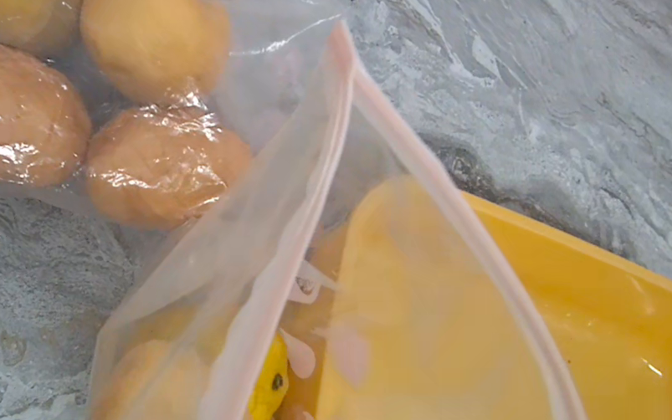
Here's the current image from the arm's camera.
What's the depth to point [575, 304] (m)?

0.44 metres, roughly.

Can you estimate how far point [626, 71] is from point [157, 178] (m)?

Around 0.47 metres, point to point.

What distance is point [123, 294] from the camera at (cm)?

Looks like 28 centimetres.

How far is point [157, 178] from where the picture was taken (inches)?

That's 10 inches.

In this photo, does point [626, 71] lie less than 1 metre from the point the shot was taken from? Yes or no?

yes

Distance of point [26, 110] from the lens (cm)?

Somewhere near 23 centimetres.

